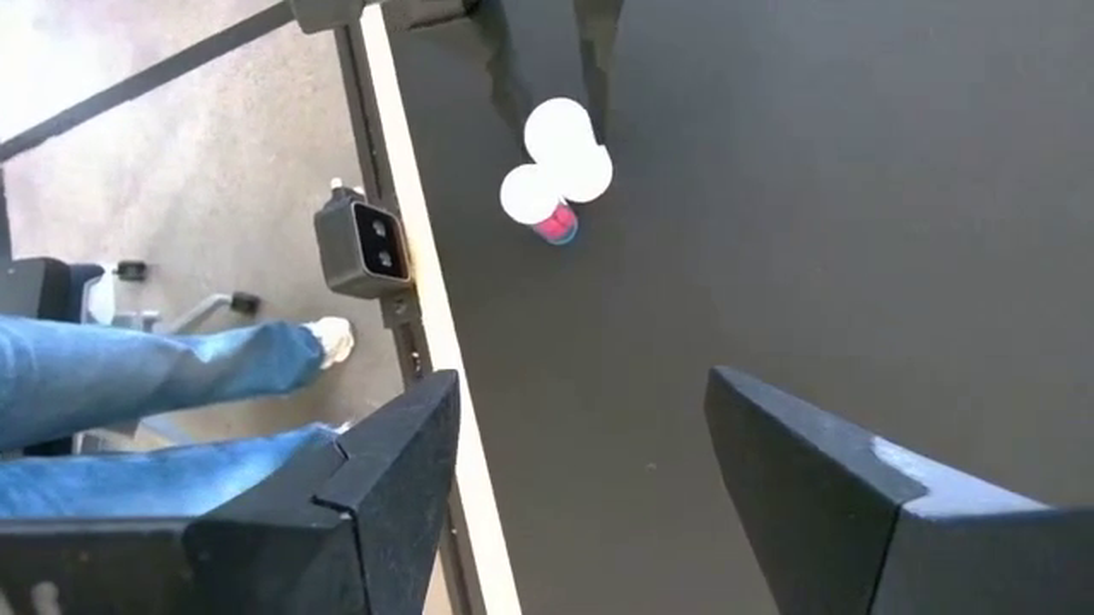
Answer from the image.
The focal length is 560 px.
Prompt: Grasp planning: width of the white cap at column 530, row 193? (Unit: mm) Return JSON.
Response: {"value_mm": 28}

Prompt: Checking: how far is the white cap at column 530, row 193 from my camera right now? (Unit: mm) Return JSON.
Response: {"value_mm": 253}

